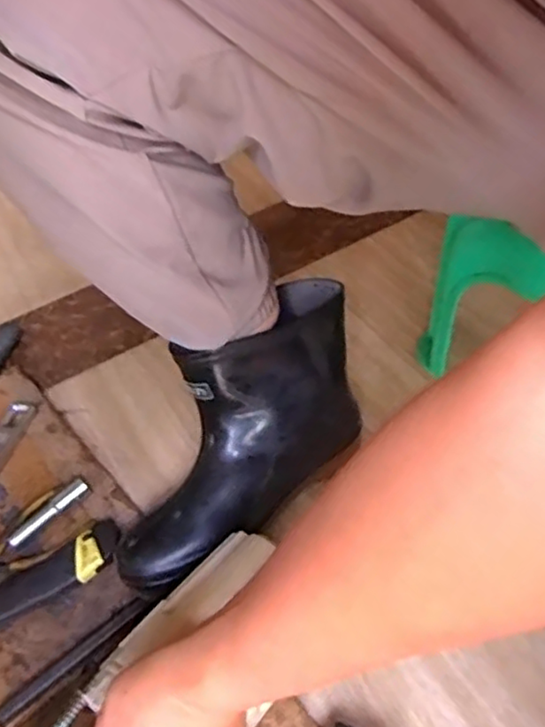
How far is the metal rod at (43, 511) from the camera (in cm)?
58.6
